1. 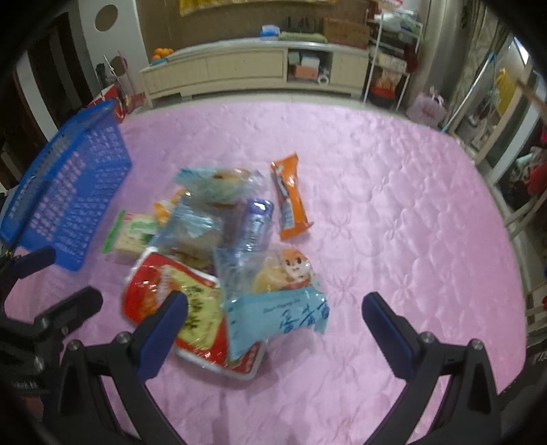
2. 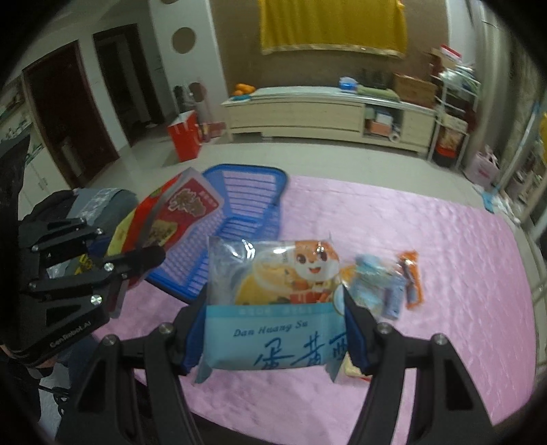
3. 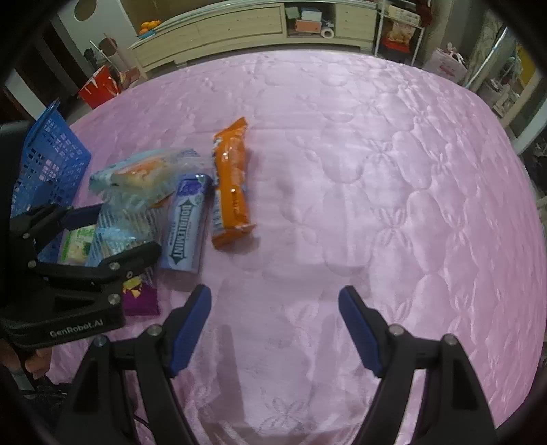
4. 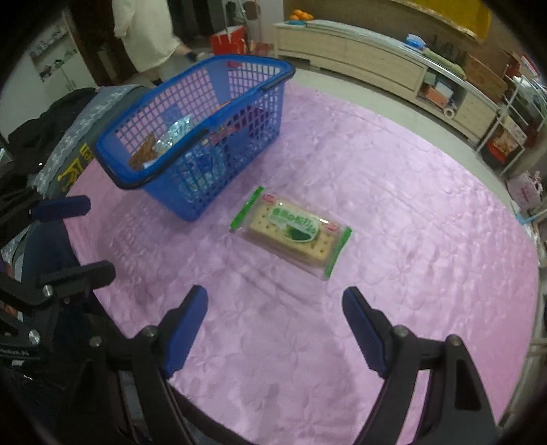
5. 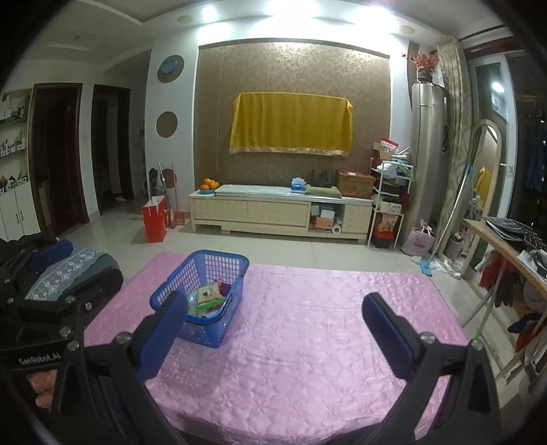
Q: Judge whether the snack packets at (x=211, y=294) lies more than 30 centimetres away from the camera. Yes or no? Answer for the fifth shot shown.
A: Yes.
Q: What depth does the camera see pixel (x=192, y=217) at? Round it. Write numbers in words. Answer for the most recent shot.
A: One hundred ninety-two centimetres.
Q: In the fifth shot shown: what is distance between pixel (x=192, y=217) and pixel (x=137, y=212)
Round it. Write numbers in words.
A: One hundred seventeen centimetres.
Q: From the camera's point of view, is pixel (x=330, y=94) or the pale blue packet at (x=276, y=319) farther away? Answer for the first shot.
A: Pixel (x=330, y=94).
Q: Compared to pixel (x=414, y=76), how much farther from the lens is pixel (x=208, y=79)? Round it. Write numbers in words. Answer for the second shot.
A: Fifty-one centimetres.
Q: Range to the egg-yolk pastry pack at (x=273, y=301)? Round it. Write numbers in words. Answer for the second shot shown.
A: Nine centimetres.
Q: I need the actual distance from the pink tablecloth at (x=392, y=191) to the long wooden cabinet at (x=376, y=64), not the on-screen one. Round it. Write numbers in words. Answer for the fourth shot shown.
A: One hundred thirty-three centimetres.
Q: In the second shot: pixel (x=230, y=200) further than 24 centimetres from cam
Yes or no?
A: Yes.
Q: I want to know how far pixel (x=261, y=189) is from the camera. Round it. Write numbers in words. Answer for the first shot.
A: Twenty-six centimetres.
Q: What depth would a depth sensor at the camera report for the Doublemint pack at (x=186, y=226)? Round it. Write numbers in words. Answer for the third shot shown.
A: Fourteen centimetres.
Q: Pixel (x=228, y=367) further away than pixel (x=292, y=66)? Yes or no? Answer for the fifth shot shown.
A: No.
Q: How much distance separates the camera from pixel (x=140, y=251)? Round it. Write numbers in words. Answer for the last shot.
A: One hundred fifty-seven centimetres.
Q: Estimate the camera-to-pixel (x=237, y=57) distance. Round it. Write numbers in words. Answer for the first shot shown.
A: One hundred three centimetres.
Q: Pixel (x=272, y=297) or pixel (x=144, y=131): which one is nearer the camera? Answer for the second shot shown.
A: Pixel (x=272, y=297).
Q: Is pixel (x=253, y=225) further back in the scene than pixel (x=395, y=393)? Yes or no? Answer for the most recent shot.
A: Yes.
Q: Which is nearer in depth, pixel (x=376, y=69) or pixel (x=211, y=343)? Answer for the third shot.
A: Pixel (x=211, y=343).
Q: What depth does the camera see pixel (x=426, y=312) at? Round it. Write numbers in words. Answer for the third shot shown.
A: Twelve centimetres.
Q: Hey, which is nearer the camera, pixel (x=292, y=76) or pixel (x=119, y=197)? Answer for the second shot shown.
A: Pixel (x=119, y=197).
